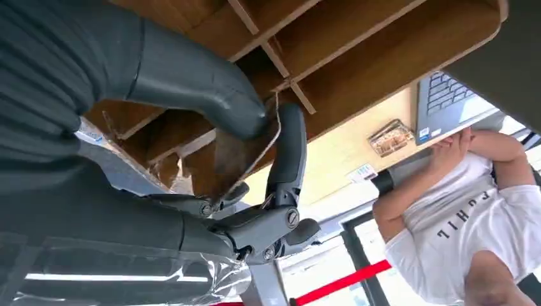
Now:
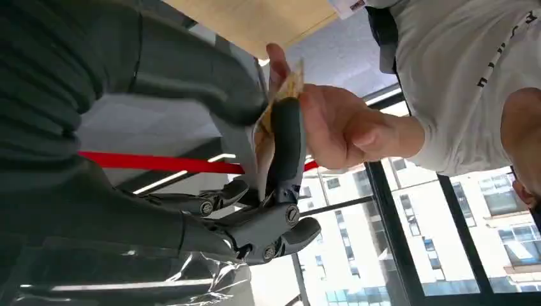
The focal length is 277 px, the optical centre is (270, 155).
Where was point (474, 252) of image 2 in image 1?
out of view
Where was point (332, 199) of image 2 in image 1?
out of view
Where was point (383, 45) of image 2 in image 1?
[382, 190]
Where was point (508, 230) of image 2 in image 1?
out of view
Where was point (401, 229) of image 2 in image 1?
out of view
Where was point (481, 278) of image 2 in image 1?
out of view
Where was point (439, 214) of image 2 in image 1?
out of view
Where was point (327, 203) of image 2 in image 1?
out of view
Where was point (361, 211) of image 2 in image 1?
out of view
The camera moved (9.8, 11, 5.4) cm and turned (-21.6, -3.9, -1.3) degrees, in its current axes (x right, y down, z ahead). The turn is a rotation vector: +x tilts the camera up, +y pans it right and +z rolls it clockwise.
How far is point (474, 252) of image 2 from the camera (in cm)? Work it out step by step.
Same point in image 1: out of view, so can't triangulate
Depth: about 265.0 cm
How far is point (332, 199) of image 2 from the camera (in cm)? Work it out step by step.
Same point in image 1: out of view, so can't triangulate
Depth: about 369.8 cm
